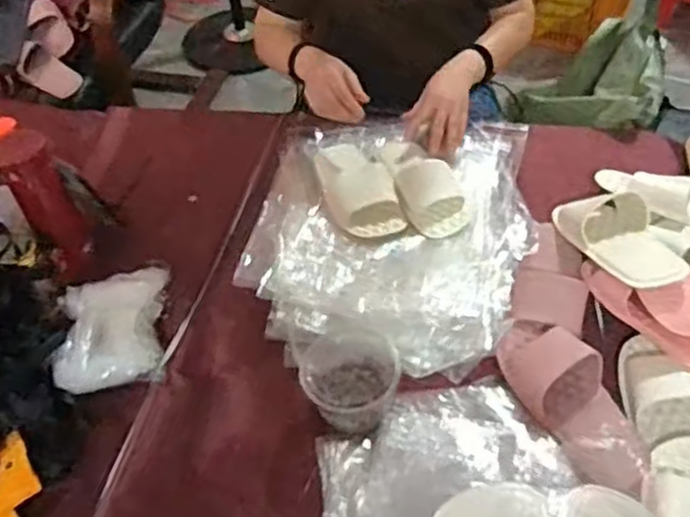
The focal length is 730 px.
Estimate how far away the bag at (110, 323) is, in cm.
94.7
